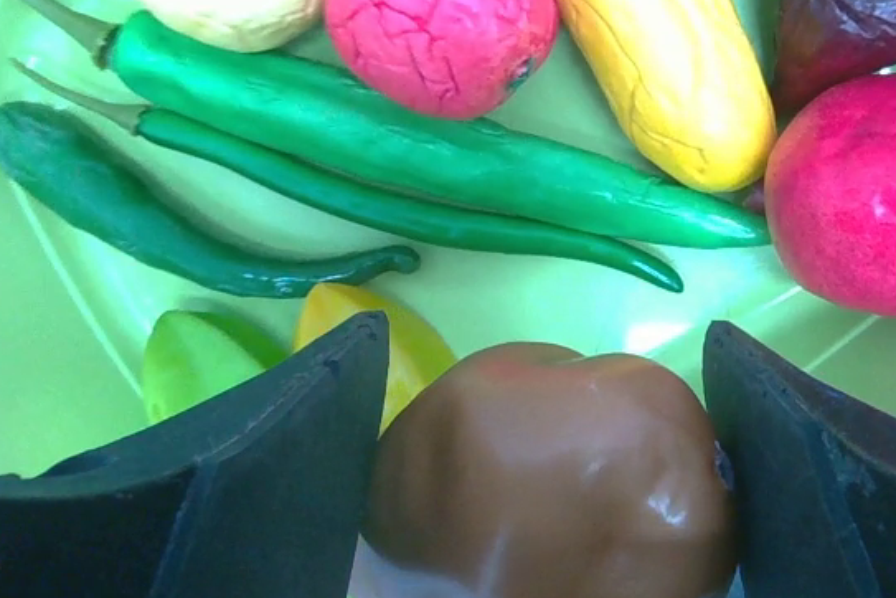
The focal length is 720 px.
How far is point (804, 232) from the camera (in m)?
0.208
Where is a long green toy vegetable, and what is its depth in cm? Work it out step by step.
Location: (284, 101)
Opposite edges: (48, 18), (713, 247)
Size in pixels = √((713 − 48)² + (247 − 18)²) = 703 px
True size ≈ 24.5 cm
Distance from the camera = focal length × true size ÷ size in pixels = 720 × 24.5 ÷ 703 = 25.1 cm
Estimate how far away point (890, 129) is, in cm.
19.2
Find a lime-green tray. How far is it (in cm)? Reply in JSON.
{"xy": [12, 308], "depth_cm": 25.6}
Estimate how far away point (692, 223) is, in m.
0.242
